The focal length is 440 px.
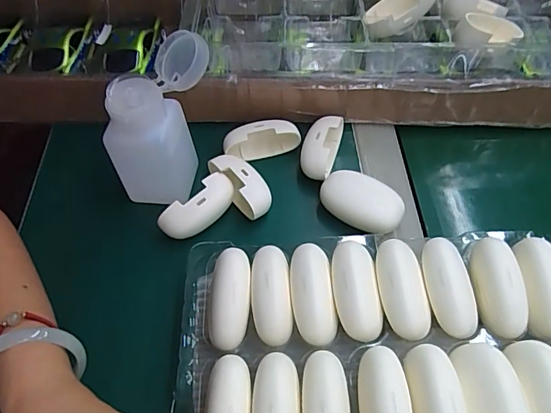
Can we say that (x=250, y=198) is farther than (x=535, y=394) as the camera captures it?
Yes

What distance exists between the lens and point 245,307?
292mm

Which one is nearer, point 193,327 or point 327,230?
point 193,327

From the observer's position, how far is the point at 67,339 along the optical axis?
25.9 centimetres

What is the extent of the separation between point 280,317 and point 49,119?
0.316m

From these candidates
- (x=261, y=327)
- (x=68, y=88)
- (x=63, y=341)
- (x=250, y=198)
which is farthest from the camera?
(x=68, y=88)

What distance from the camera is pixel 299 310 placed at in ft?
0.932

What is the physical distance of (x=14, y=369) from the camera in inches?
9.07

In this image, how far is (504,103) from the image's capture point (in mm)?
399

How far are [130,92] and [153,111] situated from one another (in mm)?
20

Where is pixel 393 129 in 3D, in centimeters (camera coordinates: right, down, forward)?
(11.6, -7.6, 42.9)

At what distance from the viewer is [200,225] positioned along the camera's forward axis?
357 mm

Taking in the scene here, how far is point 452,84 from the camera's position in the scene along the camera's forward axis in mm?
383

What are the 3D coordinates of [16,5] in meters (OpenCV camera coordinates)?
(-0.299, -0.233, 0.508)

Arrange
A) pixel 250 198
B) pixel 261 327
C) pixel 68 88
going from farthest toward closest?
pixel 68 88, pixel 250 198, pixel 261 327

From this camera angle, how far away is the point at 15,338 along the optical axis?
24.2 cm

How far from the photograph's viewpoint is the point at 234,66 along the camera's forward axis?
393 millimetres

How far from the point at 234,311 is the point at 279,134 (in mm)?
180

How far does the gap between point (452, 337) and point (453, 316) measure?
15 mm

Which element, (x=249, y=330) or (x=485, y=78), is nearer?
(x=249, y=330)

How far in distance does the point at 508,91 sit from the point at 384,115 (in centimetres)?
10.6

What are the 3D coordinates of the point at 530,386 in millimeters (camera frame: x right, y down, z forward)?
(153, 108, 263)

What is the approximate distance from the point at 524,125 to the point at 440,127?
0.079 metres
